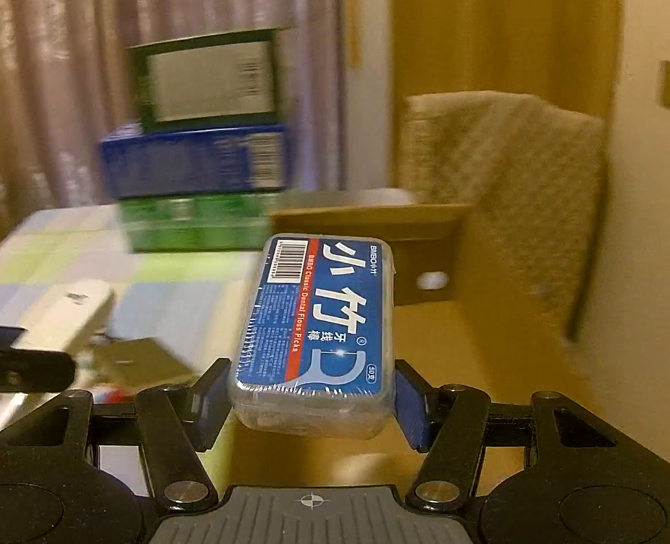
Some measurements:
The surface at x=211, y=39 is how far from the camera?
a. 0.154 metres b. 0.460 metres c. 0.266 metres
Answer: b
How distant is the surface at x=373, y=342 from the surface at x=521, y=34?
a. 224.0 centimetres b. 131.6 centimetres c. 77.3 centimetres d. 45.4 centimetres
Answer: c
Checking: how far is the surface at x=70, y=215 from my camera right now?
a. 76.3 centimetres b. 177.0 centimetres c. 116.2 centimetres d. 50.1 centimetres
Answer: a
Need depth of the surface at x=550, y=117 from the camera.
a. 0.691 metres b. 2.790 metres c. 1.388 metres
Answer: a
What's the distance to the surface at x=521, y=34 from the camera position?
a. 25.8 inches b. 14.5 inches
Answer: a
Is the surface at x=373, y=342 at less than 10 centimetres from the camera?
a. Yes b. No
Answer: b
